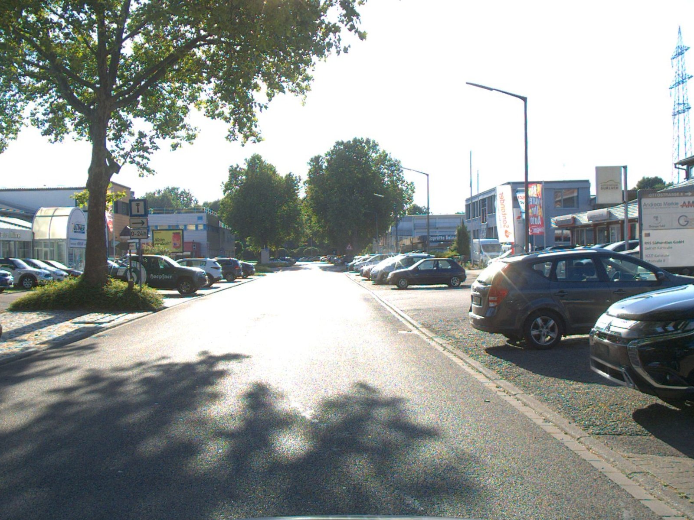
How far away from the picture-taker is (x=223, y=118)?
1041 inches

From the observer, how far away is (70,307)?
22.4m

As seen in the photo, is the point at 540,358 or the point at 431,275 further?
the point at 431,275

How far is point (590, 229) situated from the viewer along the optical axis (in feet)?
156

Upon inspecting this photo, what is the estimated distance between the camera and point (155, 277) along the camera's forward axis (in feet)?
108

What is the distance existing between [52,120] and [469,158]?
44.5 metres

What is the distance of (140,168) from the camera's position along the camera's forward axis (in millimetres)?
24422

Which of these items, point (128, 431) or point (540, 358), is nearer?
point (128, 431)

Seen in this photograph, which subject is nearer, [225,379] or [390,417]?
[390,417]

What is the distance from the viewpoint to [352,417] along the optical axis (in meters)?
7.00

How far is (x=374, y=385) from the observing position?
8897 millimetres

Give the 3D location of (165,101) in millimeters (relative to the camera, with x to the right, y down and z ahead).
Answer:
(-7742, -6478, 29733)

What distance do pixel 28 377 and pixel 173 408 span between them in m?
3.98

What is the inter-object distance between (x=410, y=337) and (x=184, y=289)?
20.3 m

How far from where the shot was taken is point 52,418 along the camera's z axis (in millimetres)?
6954

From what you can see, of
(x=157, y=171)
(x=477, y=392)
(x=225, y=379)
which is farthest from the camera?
(x=157, y=171)

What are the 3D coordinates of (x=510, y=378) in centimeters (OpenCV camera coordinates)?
(215, 150, 928)

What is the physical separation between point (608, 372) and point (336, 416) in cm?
273

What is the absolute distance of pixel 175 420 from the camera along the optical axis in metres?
6.65

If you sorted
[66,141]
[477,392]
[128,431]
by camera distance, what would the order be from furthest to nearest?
[66,141]
[477,392]
[128,431]

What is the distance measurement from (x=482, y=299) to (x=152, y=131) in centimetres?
1633

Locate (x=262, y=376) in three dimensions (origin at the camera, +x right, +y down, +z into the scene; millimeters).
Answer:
(-1140, 1500, 9443)

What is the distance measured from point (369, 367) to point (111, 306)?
14487 millimetres
